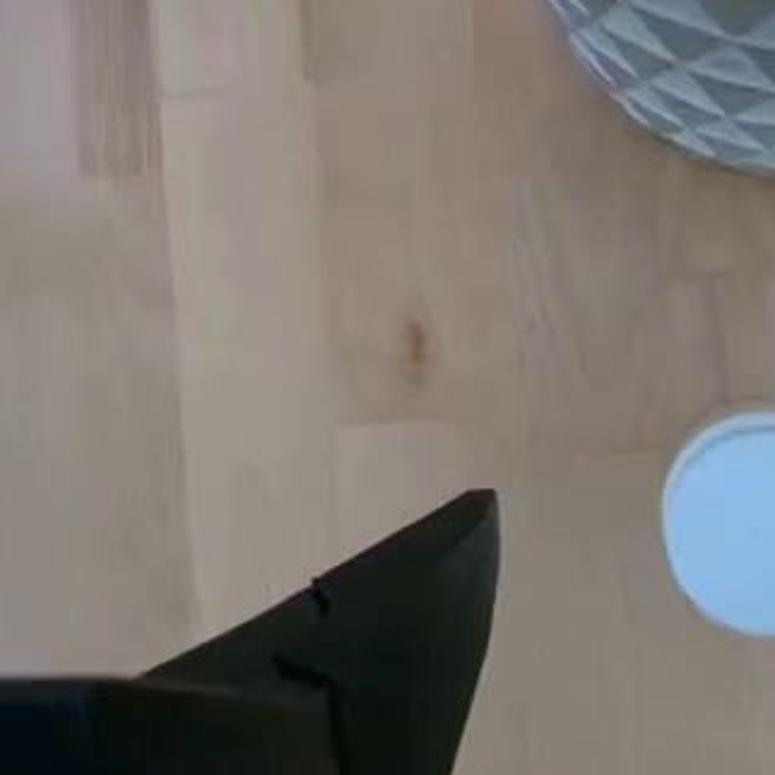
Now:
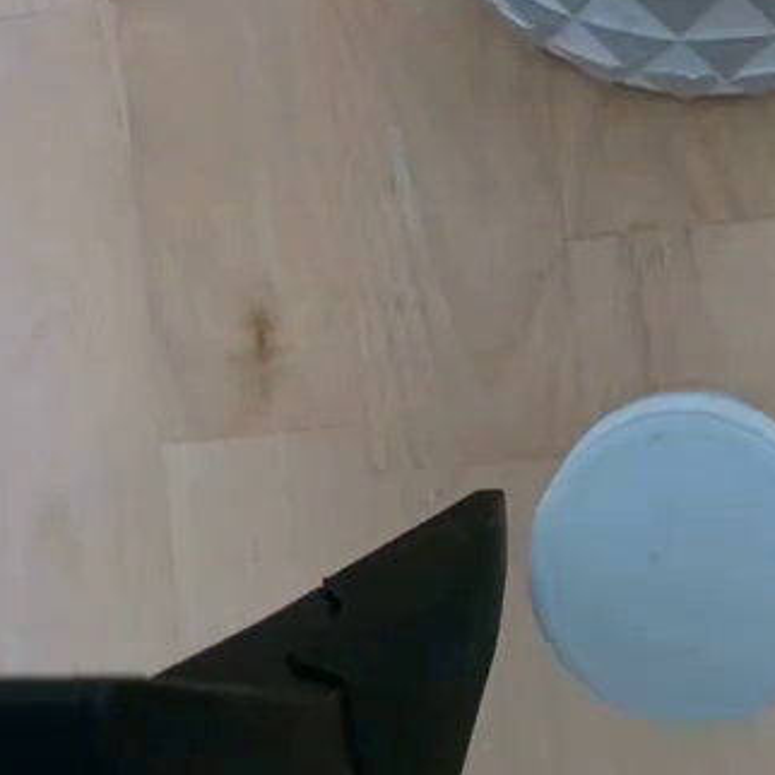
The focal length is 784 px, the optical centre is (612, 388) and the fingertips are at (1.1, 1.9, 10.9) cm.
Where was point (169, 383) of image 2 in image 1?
[343, 379]
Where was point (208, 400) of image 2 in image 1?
[373, 394]
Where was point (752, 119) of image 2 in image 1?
out of view
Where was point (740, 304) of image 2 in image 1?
out of view
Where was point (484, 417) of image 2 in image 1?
[592, 418]
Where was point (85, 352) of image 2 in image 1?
[278, 352]
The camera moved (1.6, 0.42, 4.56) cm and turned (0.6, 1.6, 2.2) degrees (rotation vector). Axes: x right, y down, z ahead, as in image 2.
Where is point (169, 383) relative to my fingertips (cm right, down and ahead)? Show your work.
In image 1: (343, 379)
Lens distortion: small
Corrected for the turn = (343, 379) rotated by (-0.6, -1.6, -2.2) degrees = (318, 398)
Parallax in x = 318 - 169 = 149 px
Pixels from centre = 318 - 612 = -294 px
Depth = (focal length * move right - pixels from centre * move ahead) / parallax = (784 * 1.6 - (-294) * 4.56) / 149 = (1254.4 - (-1340.64)) / 149 = 2595.04 / 149 = 17.4 cm
Right of the camera = (x - centre x) * depth / focal length = (169 - 612) * 17.4 / 784 = -9.8 cm
Down from the camera = (y - centre y) * depth / focal length = (383 - 388) * 17.4 / 784 = -0.1 cm
From the fingertips = (right, down, depth) - fingertips = (-9.8, -0.1, 17.4) - (1.1, 1.9, 10.9) = (-10.9, -2.0, 6.5) cm
Between the fingers? no
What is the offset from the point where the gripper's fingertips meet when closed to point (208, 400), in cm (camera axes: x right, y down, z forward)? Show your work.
In image 1: (373, 394)
Lens distortion: small
Corrected for the turn = (373, 394) rotated by (-0.6, -1.6, -2.2) degrees = (349, 412)
Parallax in x = 349 - 208 = 141 px
Pixels from centre = 349 - 612 = -263 px
Depth = (focal length * move right - pixels from centre * move ahead) / parallax = (784 * 1.6 - (-263) * 4.56) / 141 = (1254.4 - (-1199.28)) / 141 = 2453.68 / 141 = 17.4 cm
Right of the camera = (x - centre x) * depth / focal length = (208 - 612) * 17.4 / 784 = -9.0 cm
Down from the camera = (y - centre y) * depth / focal length = (400 - 388) * 17.4 / 784 = 0.3 cm
From the fingertips = (right, down, depth) - fingertips = (-9.0, 0.3, 17.4) - (1.1, 1.9, 10.9) = (-10.1, -1.6, 6.5) cm
Between the fingers? no
